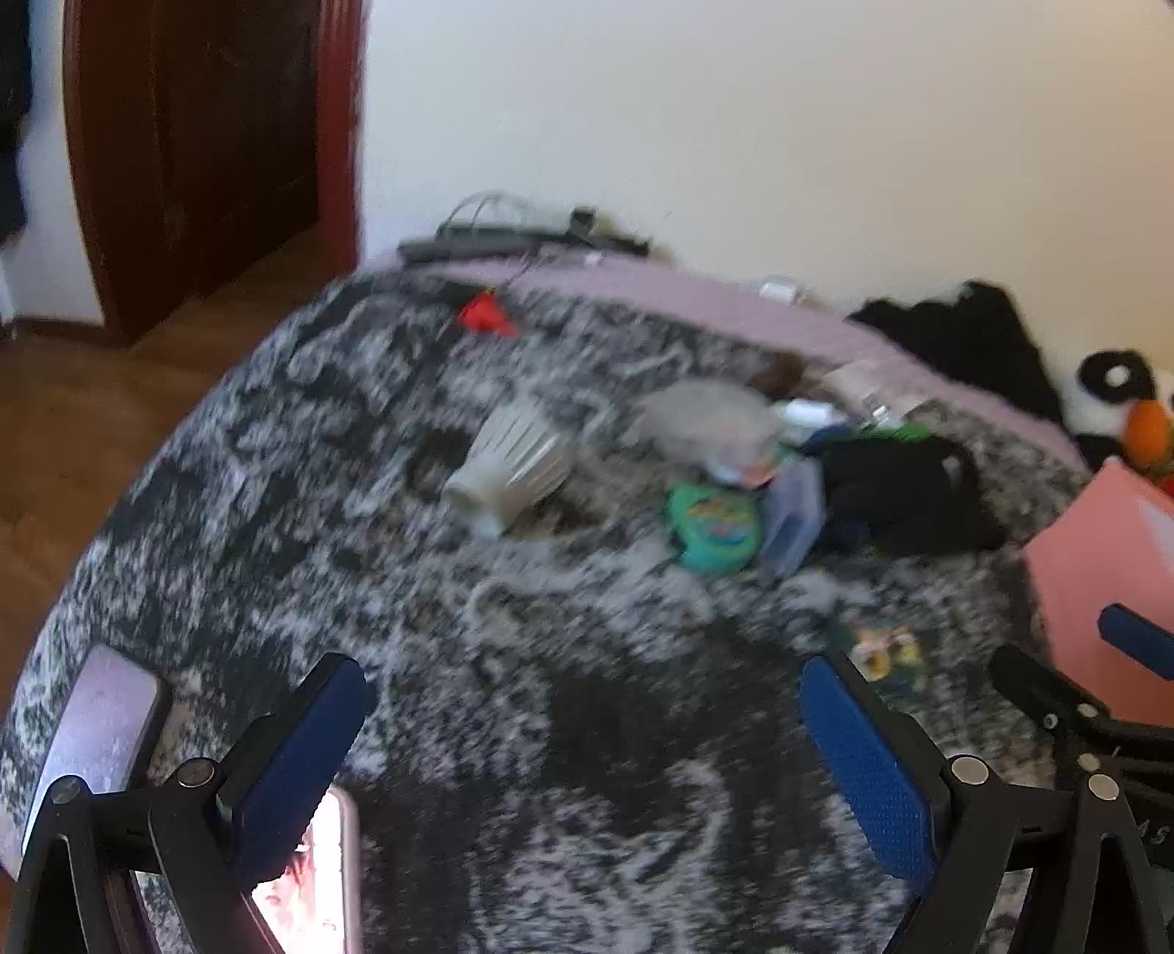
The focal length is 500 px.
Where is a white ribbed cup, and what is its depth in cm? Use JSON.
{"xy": [509, 459], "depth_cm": 26.8}
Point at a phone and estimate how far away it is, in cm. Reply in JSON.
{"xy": [323, 874], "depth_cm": 14.4}
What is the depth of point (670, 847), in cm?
18.7
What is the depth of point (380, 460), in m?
0.32
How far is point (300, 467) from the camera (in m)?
0.30
